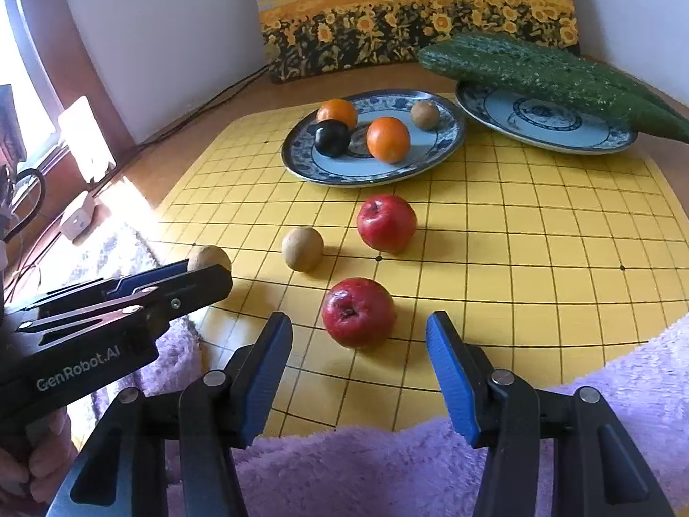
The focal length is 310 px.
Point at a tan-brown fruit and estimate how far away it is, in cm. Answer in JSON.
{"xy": [302, 247], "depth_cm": 15.8}
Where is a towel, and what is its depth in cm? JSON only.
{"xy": [410, 479], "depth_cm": 7.7}
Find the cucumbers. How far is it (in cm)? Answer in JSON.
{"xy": [551, 82], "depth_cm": 19.1}
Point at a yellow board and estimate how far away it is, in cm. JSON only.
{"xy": [536, 252], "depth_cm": 14.7}
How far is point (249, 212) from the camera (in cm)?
21.9
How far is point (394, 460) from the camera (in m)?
0.083
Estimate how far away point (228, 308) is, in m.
0.164
